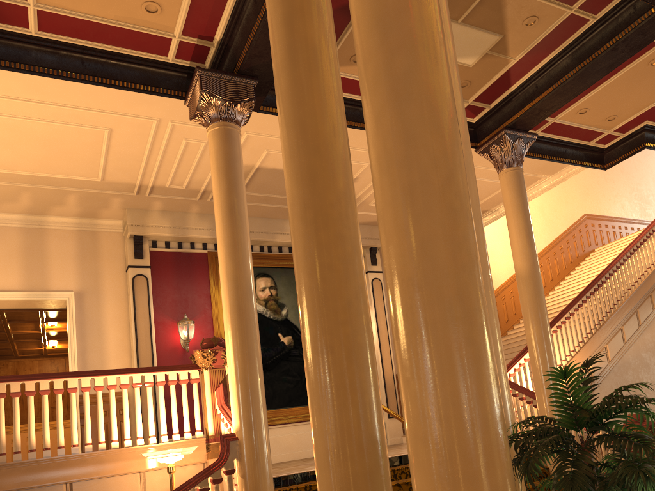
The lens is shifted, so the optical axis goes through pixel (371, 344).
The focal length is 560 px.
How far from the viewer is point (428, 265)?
1.87m

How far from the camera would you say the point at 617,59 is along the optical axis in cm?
669

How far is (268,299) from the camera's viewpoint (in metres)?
11.1

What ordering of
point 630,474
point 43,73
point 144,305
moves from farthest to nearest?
point 144,305 → point 43,73 → point 630,474

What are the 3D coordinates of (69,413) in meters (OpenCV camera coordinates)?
(-7.58, 1.75, 14.00)

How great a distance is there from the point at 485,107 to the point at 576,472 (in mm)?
6978

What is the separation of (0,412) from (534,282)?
664 cm

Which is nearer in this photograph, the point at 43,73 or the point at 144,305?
the point at 43,73

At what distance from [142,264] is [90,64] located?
4583mm

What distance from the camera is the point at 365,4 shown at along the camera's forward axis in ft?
6.79

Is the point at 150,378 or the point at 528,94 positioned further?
the point at 528,94

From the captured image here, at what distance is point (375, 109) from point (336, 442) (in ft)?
4.58

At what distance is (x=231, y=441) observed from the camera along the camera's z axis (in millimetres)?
5489

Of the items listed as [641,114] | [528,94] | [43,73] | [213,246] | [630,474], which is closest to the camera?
[630,474]

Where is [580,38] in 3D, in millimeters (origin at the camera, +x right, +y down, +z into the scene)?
(2443, -3649, 6631)

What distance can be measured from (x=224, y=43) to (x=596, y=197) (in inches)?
566

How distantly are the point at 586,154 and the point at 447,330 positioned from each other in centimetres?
914

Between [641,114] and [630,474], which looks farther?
[641,114]

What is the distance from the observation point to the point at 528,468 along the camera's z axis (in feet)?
6.75

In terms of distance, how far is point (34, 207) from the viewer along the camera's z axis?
927 cm

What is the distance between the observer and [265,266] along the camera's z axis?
1123 centimetres

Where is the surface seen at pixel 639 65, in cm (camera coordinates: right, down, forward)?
(352, -372, 741)

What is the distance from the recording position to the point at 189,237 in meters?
10.4
